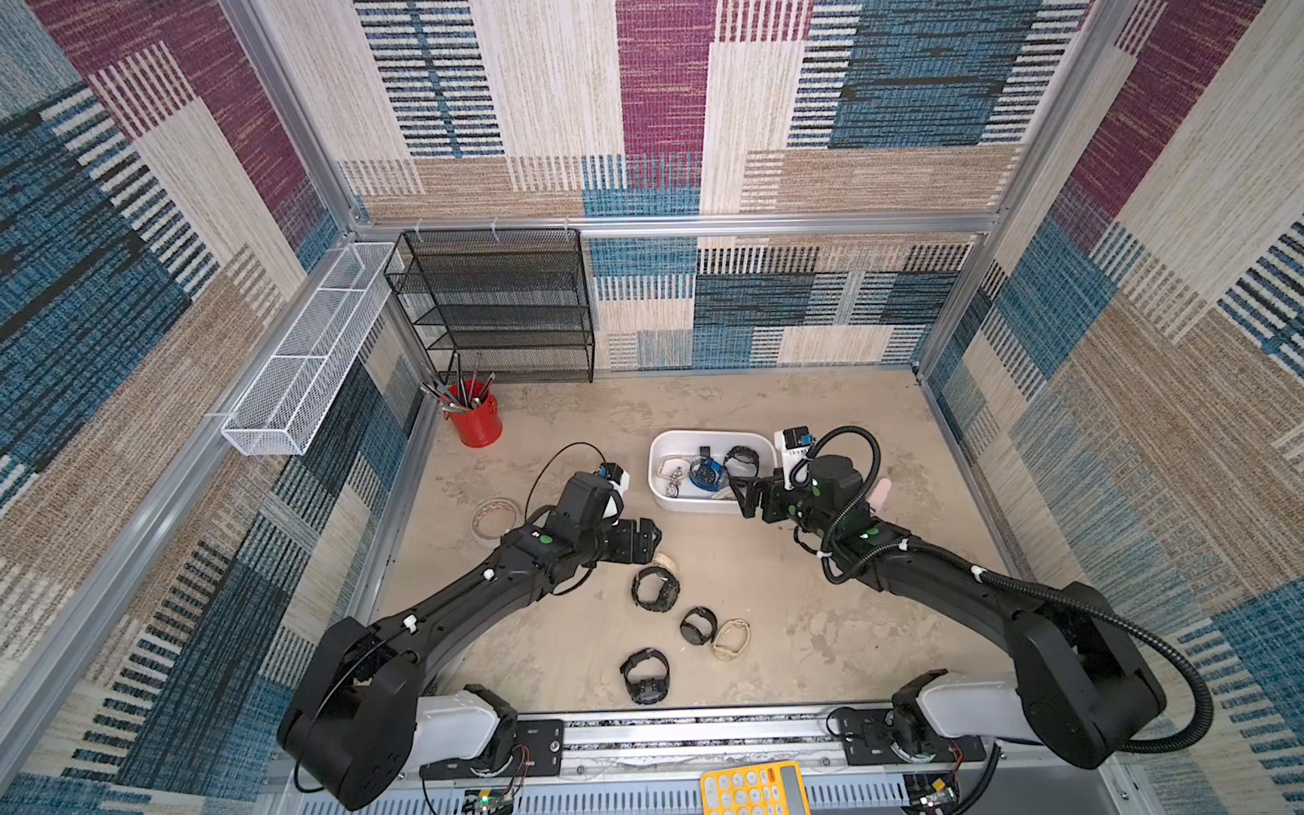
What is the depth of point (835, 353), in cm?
124.9
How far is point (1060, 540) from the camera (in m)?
0.857
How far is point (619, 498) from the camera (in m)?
0.689
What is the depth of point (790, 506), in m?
0.769
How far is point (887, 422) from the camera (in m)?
1.144
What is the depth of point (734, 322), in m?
1.172
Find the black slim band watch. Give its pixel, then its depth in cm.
(699, 625), 86.4 cm
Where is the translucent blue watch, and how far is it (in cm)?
(710, 475), 103.7 cm
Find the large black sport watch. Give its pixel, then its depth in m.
(668, 595), 0.856 m
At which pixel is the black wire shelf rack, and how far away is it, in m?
(534, 317), 1.151 m
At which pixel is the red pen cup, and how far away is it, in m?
(477, 418), 1.061 m
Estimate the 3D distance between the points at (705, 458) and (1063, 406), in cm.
60.8
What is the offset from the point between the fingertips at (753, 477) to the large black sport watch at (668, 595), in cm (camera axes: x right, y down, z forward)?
-14.6, 19.5, -2.5
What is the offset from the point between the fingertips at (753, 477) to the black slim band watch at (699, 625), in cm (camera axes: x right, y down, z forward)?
-9.4, 24.8, -1.7
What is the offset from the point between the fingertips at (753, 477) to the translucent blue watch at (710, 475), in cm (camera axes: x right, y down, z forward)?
-5.7, 1.2, 15.6
